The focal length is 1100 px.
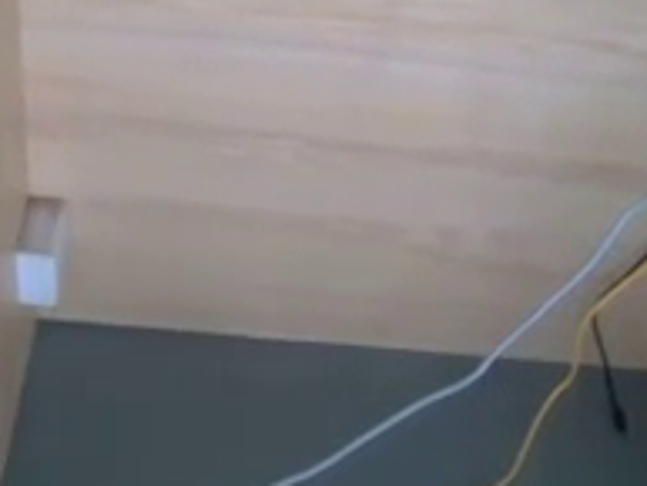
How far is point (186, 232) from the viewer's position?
3.768 ft

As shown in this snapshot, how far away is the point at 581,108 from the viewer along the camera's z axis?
1.05m

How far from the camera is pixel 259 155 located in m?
1.08

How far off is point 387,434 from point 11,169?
0.50 m

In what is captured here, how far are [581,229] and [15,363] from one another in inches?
23.26

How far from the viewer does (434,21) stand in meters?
0.97

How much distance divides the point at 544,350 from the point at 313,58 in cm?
48.8

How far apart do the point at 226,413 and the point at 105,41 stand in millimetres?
435

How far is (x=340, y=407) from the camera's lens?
122.3 centimetres

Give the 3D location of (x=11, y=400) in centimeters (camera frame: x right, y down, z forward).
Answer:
(-31.4, 15.8, 110.2)

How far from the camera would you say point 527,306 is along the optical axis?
125.1 cm

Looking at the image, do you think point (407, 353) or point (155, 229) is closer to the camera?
point (155, 229)

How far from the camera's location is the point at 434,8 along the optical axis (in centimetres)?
95.9

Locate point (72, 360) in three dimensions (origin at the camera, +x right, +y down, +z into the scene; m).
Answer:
(-0.275, 0.128, 1.201)

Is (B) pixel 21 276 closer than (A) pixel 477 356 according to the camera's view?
Yes

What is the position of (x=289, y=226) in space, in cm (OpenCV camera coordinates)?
(-3.6, -1.7, 114.9)

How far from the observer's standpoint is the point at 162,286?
1.21 m

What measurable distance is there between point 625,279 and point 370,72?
1.286 ft

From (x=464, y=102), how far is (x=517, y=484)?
0.42 metres

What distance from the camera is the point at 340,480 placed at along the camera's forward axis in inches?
46.11
